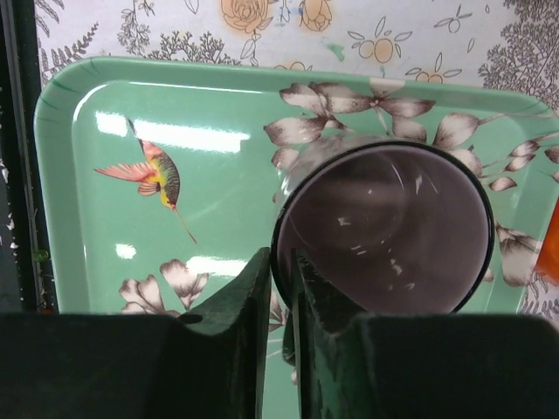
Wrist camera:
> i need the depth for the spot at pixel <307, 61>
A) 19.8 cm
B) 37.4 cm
A
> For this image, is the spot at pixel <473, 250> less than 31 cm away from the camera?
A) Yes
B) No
A
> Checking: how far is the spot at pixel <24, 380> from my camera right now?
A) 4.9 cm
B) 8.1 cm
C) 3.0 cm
C
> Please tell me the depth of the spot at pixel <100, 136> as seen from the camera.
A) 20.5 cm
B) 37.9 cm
A
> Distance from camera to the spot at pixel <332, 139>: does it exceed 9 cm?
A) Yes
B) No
A
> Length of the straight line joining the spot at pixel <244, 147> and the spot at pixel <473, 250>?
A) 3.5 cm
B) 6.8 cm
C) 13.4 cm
C
